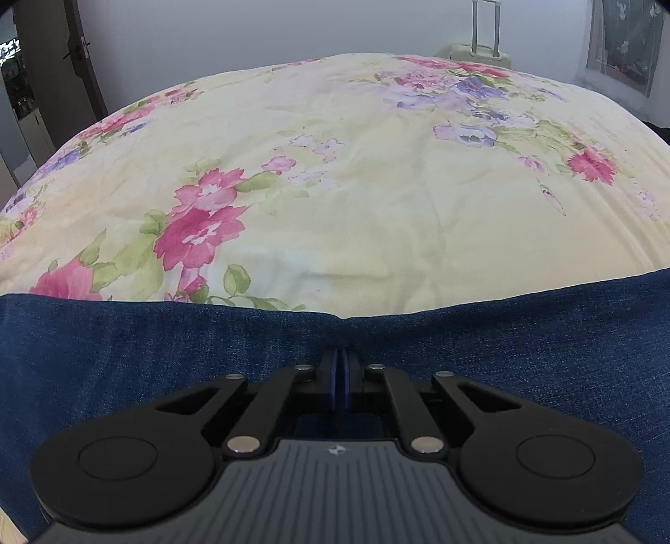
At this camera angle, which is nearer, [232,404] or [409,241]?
[232,404]

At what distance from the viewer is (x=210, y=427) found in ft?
0.220

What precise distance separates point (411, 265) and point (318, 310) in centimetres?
6.4

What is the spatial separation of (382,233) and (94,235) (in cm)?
27.0

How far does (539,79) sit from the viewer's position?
21.13 inches

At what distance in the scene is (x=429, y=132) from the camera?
310mm

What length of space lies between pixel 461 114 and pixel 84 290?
0.460 meters

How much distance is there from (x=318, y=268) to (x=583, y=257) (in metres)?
0.197

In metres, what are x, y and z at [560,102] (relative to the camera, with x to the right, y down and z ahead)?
(0.439, -0.348, 0.417)

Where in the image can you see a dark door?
(63, 63)

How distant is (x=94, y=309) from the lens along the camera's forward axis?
0.529ft

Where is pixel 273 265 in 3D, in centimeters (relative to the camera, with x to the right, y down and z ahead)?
(-3.9, -0.9, 19.4)

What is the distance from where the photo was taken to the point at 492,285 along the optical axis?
0.173 meters

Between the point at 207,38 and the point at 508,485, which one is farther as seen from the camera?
the point at 207,38

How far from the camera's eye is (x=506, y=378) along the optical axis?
0.128m

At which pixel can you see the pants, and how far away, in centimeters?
(167, 356), 14.6 centimeters

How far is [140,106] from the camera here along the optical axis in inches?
24.18

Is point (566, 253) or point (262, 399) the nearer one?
point (262, 399)

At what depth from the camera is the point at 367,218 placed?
0.219 m
